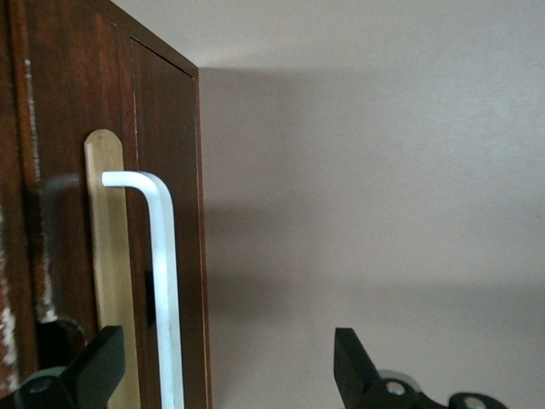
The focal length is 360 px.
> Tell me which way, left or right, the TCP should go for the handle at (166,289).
Left.
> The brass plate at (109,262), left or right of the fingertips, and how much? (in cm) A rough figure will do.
7 centimeters to the left.
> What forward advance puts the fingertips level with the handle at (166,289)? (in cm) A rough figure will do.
2 centimeters.
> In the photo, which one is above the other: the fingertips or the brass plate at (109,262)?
The brass plate at (109,262).
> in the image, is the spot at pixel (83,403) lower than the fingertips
Yes.
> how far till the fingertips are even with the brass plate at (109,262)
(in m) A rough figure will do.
0.03 meters.
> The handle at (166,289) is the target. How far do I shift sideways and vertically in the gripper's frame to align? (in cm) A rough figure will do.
3 centimeters to the left, 2 centimeters up.
